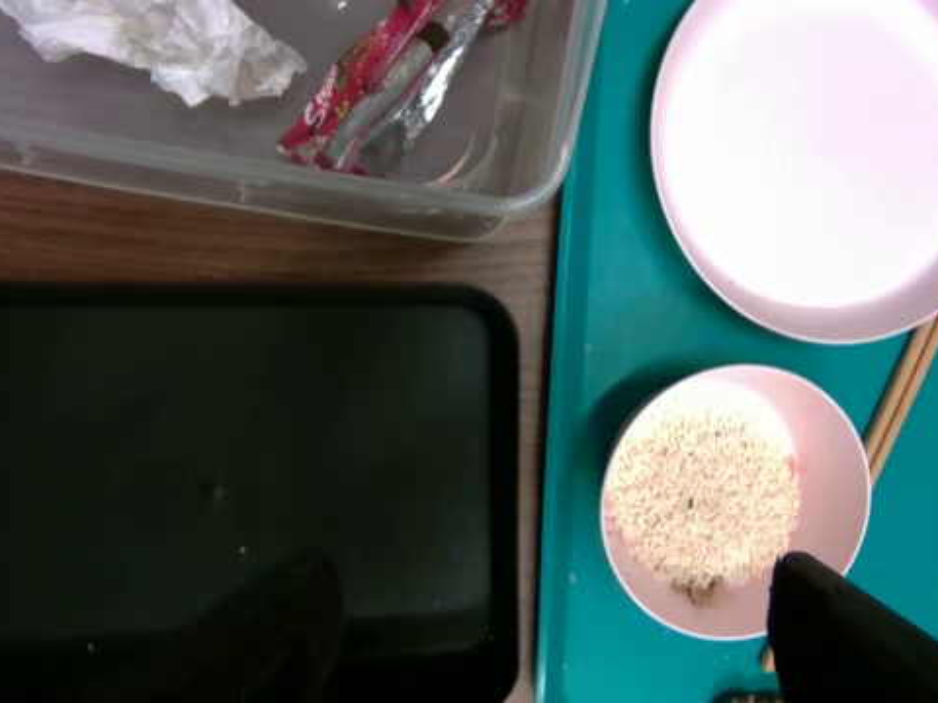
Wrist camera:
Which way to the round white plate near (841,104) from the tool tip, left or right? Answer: right
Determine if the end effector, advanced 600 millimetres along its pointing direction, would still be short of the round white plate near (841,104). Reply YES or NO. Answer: NO
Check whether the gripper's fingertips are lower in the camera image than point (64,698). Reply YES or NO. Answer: NO
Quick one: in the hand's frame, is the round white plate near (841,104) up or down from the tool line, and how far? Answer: up by 46 millimetres
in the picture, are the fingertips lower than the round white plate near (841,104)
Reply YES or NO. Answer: YES
